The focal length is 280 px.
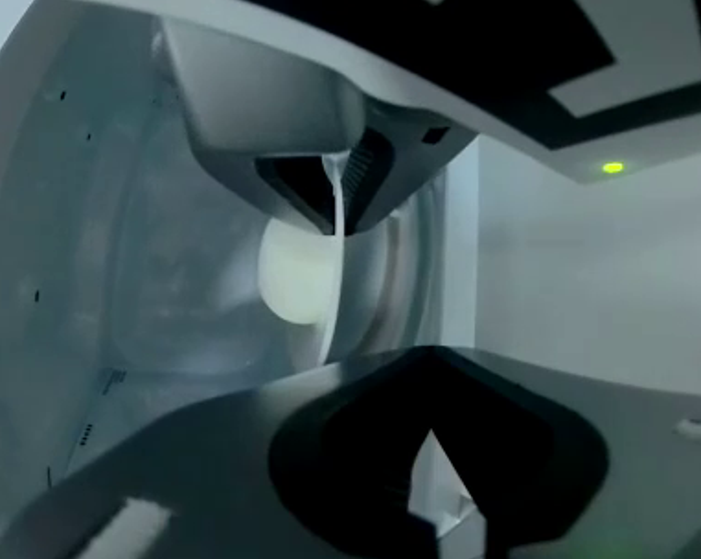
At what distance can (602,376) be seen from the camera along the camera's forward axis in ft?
0.305

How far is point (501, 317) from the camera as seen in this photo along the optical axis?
0.143 metres

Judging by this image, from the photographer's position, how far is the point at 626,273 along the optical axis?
85 millimetres

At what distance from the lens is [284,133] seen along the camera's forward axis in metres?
0.064

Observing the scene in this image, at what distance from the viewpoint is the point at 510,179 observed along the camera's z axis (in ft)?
0.452

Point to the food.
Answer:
(293, 274)

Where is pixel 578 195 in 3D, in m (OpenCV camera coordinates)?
(0.113, -0.039, 0.104)

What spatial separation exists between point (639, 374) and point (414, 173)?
5.18 inches

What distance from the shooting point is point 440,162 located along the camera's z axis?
9.4 cm

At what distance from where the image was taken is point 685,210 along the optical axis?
59mm

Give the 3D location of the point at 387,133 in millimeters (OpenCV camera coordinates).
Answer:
(11, -50, 87)

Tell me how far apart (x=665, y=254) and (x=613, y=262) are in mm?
24

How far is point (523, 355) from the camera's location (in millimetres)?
130
